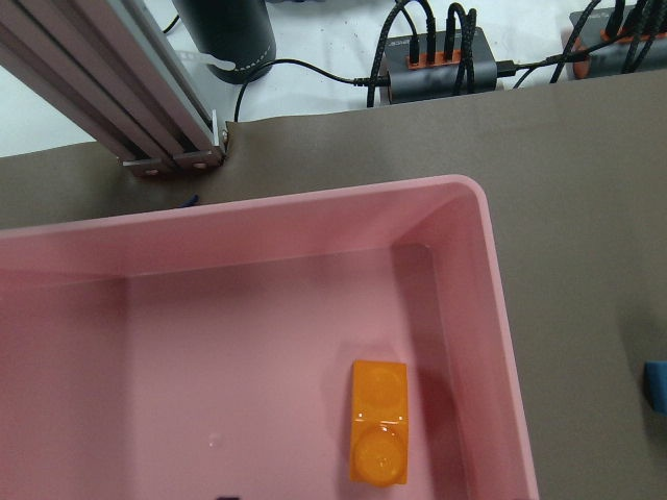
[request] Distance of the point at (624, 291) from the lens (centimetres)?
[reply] 31.0 cm.
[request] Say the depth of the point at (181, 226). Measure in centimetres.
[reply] 24.1 cm.
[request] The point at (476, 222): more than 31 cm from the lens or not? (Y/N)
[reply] N.
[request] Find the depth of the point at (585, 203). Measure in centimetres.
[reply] 32.2 cm.
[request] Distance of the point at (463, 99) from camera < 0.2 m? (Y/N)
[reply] N.
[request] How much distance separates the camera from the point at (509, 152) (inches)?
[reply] 13.1 in.
